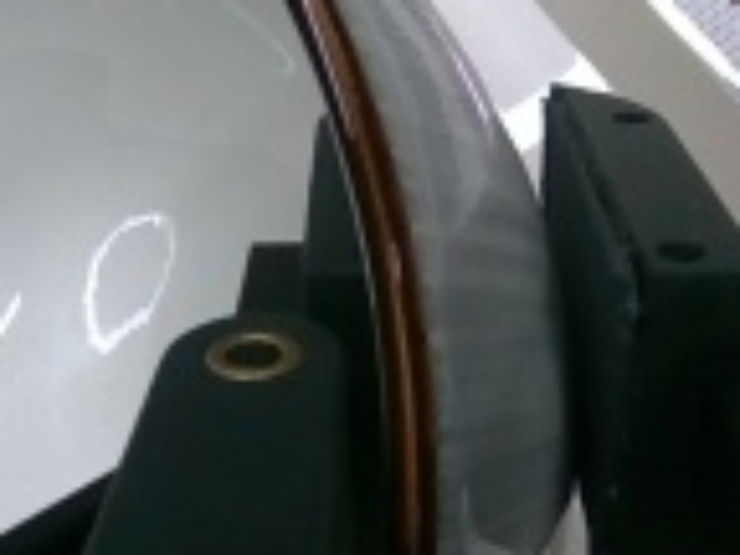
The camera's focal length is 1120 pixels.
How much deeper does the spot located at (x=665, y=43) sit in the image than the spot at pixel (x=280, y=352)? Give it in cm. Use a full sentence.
Measured from the camera, the spot located at (x=665, y=43) sits behind the spot at pixel (x=280, y=352) by 7.8 cm.
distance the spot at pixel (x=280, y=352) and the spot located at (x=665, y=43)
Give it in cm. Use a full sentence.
The spot at pixel (x=280, y=352) and the spot located at (x=665, y=43) are 10.0 cm apart.
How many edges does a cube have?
A cube has 12 edges.
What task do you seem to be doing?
Gripping a dish by its rim
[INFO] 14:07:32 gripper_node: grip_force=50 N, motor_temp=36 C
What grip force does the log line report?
The log line reports a grip force of 50 N.
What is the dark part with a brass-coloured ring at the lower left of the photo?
It is one of your gripper's fingers.
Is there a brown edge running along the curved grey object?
Yes, a glossy brown edge runs along it.
